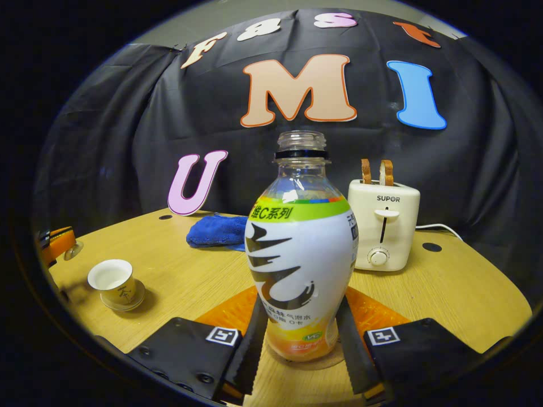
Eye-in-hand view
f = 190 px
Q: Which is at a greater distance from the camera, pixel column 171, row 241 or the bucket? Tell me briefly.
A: The camera can't see the bucket from here.
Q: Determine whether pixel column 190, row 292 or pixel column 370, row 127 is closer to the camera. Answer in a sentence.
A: Checking pixel column 190, row 292 against pixel column 370, row 127, the one with less depth is pixel column 190, row 292.
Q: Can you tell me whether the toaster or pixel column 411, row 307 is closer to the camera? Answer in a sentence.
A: Of the toaster and pixel column 411, row 307, the one in front from the camera's view is pixel column 411, row 307.
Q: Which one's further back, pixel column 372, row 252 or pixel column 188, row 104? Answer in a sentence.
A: Of pixel column 372, row 252 and pixel column 188, row 104, the more distant from the viewpoint is pixel column 188, row 104.
